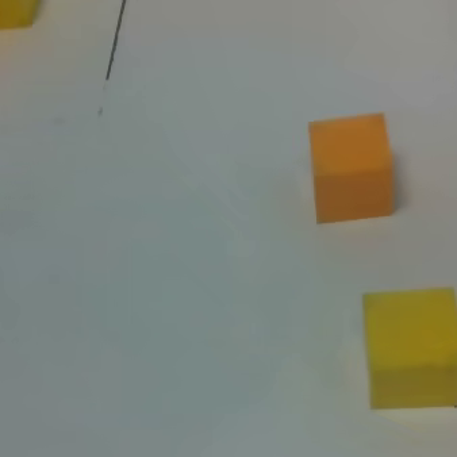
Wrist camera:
### The orange block at pixel x=353, y=162: how wide?
My estimate is 1.6 inches.

### Which is at a greater distance from the camera, the orange block at pixel x=353, y=162 or the yellow cube at pixel x=415, y=340?
It would be the orange block.

### Can you tell how far the yellow block at pixel x=4, y=4 is from the camera?
I'd estimate 24.3 inches.

### How far is the yellow block at pixel x=4, y=4 away from the orange block at pixel x=353, y=162?
Close to 12.9 inches.

